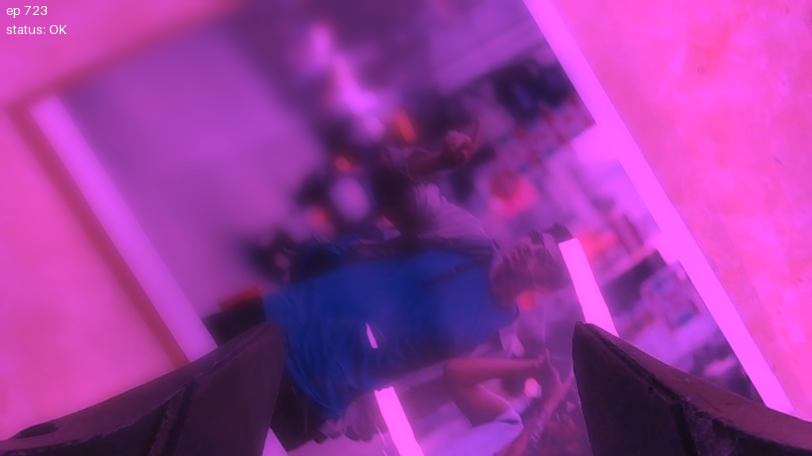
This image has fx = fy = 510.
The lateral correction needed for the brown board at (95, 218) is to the left.
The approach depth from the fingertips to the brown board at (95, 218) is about 11.3 cm.
